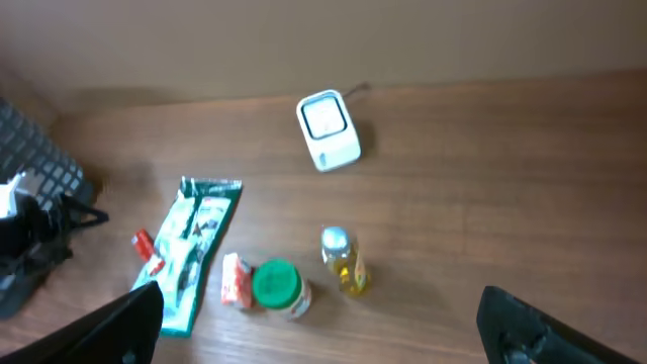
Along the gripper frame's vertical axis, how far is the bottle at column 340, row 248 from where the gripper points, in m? Down 0.154 m
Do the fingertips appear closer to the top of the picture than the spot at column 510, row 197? No
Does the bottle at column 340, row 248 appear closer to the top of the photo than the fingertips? Yes
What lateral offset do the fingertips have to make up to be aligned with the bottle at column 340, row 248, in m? Right 0.021 m
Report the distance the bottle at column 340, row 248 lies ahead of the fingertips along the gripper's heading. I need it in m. 0.237 m
